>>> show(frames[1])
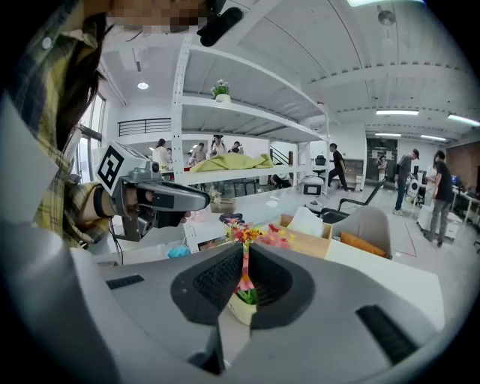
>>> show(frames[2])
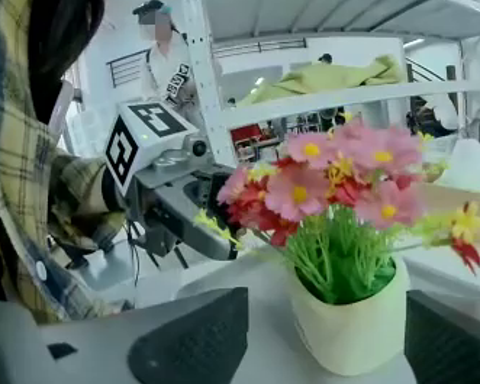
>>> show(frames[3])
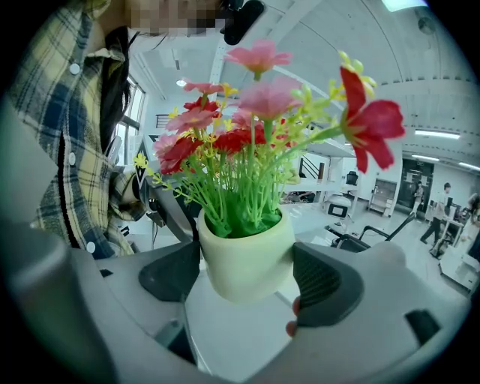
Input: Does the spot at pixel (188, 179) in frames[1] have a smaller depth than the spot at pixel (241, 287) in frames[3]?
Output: No
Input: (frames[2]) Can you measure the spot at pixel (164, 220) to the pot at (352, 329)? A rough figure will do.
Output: ~17 cm
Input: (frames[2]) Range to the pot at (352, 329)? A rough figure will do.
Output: ~13 cm
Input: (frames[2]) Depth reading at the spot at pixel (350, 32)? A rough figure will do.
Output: ~99 cm
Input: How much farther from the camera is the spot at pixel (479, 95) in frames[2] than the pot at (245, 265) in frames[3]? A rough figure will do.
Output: 87 cm
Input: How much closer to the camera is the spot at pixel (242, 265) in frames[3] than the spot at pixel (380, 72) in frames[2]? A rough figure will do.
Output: 50 cm
